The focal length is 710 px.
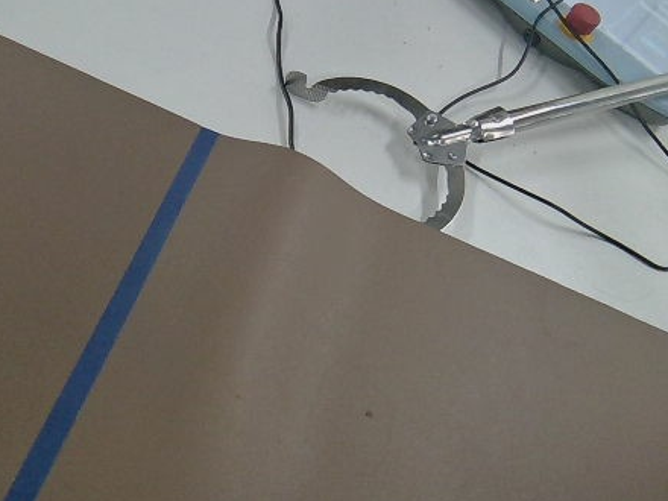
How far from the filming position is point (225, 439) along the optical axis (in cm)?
28.8

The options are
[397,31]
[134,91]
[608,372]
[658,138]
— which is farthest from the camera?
[658,138]

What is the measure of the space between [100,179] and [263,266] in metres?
0.088

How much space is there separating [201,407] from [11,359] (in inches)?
3.10

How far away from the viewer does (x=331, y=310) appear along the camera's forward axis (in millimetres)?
338

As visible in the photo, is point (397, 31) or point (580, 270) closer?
point (580, 270)

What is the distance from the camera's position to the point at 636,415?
370 mm

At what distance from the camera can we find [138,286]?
0.309 meters

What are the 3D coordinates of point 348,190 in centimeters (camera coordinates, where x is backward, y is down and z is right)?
(-37.7, -3.2, 0.7)

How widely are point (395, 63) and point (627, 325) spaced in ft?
1.022

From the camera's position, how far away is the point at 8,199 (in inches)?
12.16

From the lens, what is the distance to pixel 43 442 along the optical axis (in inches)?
10.34

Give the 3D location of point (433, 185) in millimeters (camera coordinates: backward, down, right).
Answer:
(-551, -50, 76)

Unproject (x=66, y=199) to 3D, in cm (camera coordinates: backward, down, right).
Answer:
(-31.9, -2.4, -12.4)

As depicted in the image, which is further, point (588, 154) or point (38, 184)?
point (588, 154)

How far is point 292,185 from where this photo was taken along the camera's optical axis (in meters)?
0.364

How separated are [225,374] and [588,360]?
7.63 inches

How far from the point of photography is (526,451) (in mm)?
336

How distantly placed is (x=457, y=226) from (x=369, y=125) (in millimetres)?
106

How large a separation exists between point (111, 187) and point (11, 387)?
0.106 m

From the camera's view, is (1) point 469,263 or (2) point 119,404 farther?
(1) point 469,263

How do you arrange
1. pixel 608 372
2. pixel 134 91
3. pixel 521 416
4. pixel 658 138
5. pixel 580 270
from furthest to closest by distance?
pixel 658 138, pixel 580 270, pixel 134 91, pixel 608 372, pixel 521 416

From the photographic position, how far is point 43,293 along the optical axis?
293 millimetres
